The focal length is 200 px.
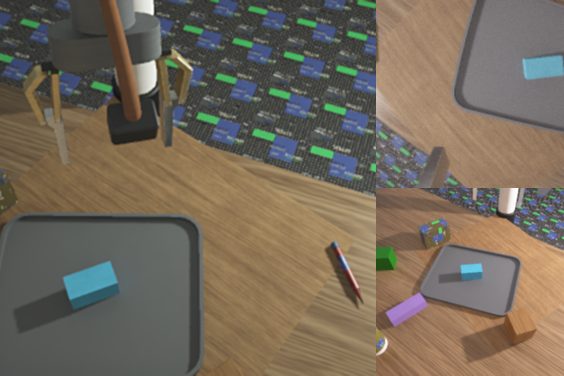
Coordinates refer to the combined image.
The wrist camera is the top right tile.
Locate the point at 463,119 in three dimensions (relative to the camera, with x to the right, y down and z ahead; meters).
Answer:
(-0.014, 0.053, 0.411)

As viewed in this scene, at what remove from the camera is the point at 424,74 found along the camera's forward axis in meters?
0.403

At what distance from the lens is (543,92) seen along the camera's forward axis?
36.9 centimetres

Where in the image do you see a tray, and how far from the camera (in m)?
[532, 34], 0.348 m

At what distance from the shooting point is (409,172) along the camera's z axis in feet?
4.719

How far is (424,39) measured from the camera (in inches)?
15.25

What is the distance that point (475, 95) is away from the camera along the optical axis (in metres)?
0.393

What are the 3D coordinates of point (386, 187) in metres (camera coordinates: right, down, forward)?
(-0.789, 0.813, 1.529)

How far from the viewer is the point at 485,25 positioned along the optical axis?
14.14 inches

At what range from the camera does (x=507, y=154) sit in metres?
0.415

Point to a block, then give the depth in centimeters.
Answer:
(543, 66), 32.3 centimeters

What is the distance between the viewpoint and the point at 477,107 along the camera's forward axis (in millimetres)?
398
